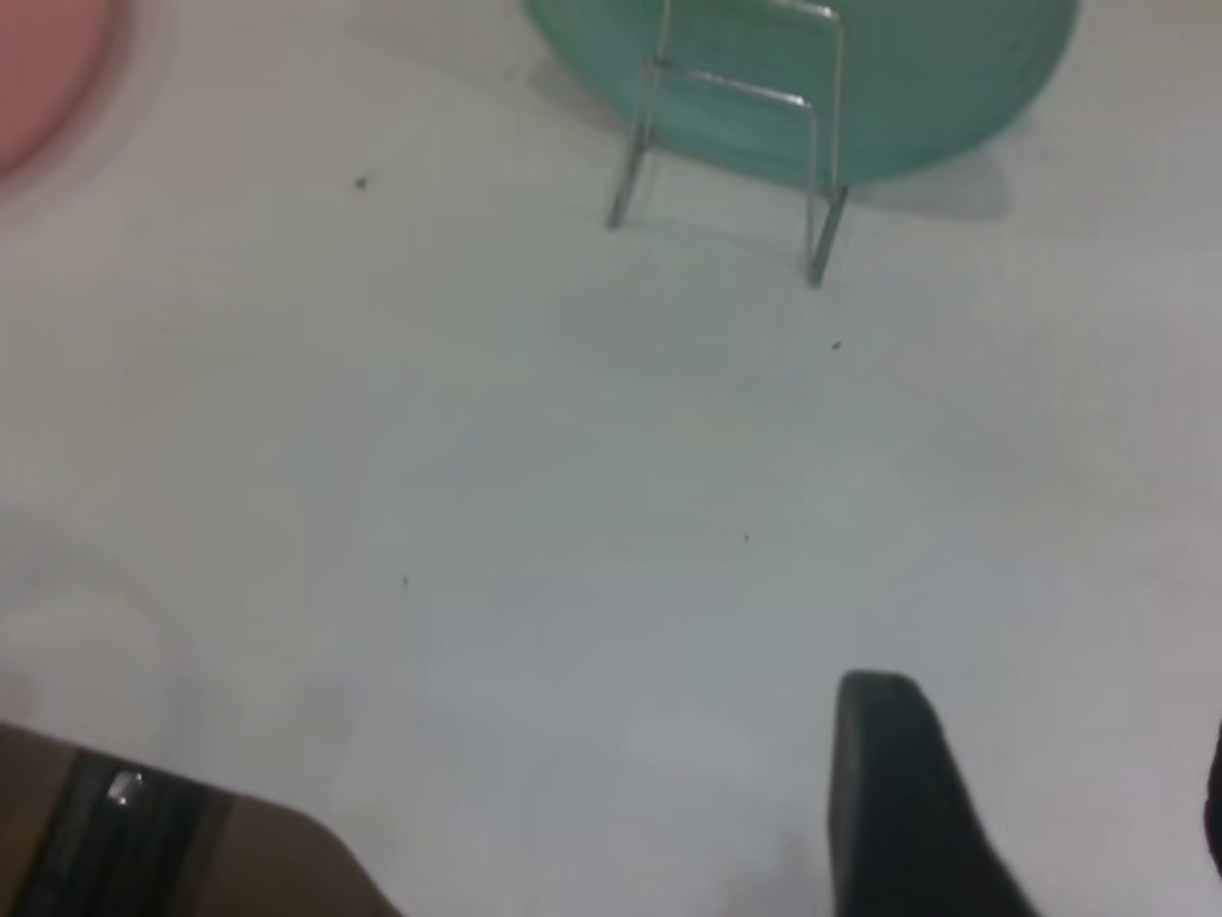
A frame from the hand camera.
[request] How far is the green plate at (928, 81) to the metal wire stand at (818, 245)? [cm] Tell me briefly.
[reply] 7.4 cm
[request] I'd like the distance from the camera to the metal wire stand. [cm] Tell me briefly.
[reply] Approximately 46.8 cm.
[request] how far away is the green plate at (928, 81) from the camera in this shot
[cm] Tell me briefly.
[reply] I'd estimate 42.6 cm.
